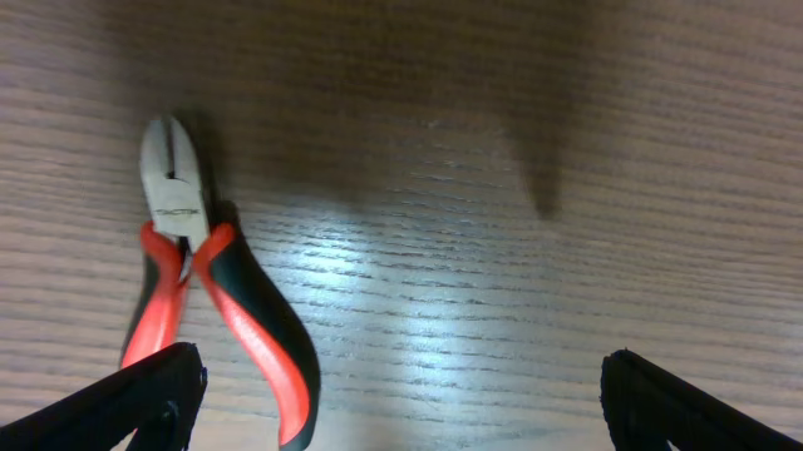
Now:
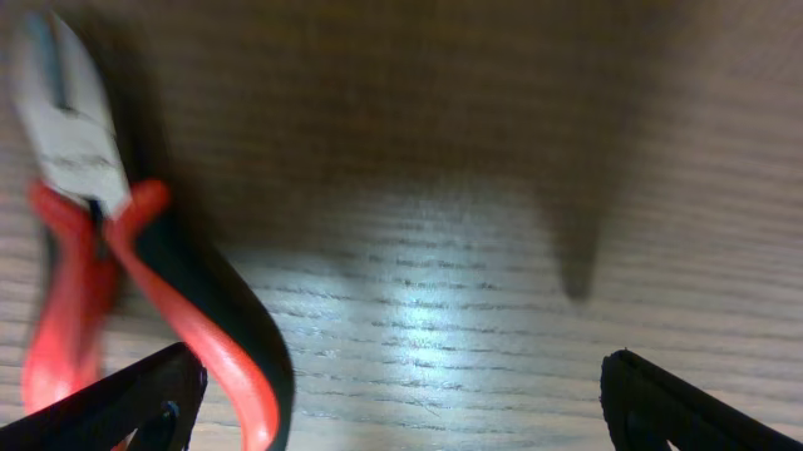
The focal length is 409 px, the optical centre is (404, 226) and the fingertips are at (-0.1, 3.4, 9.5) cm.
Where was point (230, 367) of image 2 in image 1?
[273, 365]
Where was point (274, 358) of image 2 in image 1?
[306, 359]
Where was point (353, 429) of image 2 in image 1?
[366, 420]
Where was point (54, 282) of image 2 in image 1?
[148, 299]
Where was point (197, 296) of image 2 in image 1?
[252, 309]
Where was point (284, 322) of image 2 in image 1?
[314, 330]
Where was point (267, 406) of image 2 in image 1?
[301, 399]
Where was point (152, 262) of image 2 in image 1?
[221, 283]
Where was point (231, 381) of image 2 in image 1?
[274, 377]
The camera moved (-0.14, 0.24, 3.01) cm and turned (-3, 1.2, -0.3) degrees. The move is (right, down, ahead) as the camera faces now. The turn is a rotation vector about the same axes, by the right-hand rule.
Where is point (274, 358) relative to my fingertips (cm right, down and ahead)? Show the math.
Same point in image 1: (306, 359)
Lens distortion: small
Corrected for the turn = (306, 359) rotated by (3, -1.2, 0.3) degrees = (298, 336)
Shift in x = 298 - 274 = 24 px
Pixels from centre = 298 - 404 = -106 px
Depth = (focal length * move right - pixels from centre * move ahead) / shift = (409 * (-0.14) - (-106) * 3.01) / 24 = (-57.26 - (-319.06)) / 24 = 261.8 / 24 = 10.9 cm
Right of the camera = (x - centre x) * depth / focal length = (274 - 404) * 10.9 / 409 = -3.5 cm
Down from the camera = (y - centre y) * depth / focal length = (358 - 226) * 10.9 / 409 = 3.5 cm
Offset = (right, down, depth) - fingertips = (-3.5, 3.5, 10.9) - (-0.1, 3.4, 9.5) = (-3.4, 0.1, 1.4) cm
Would closing now pinch that exact spot? maybe
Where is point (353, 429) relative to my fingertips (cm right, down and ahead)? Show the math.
Same point in image 1: (366, 420)
Lens distortion: small
Corrected for the turn = (366, 420) rotated by (3, -1.2, 0.3) degrees = (357, 395)
Shift in y = 395 - 429 = -34 px
Pixels from centre = 395 - 226 = 169 px
Depth = (focal length * move down - pixels from centre * move ahead) / shift = (409 * 0.24 - 169 * 3.01) / (-34) = (98.16 - 508.69) / (-34) = -410.53 / (-34) = 12.1 cm
Right of the camera = (x - centre x) * depth / focal length = (353 - 404) * 12.1 / 409 = -1.5 cm
Down from the camera = (y - centre y) * depth / focal length = (429 - 226) * 12.1 / 409 = 6.0 cm
Offset = (right, down, depth) - fingertips = (-1.5, 6.0, 12.1) - (-0.1, 3.4, 9.5) = (-1.4, 2.6, 2.6) cm
Would closing now pinch that exact spot? no
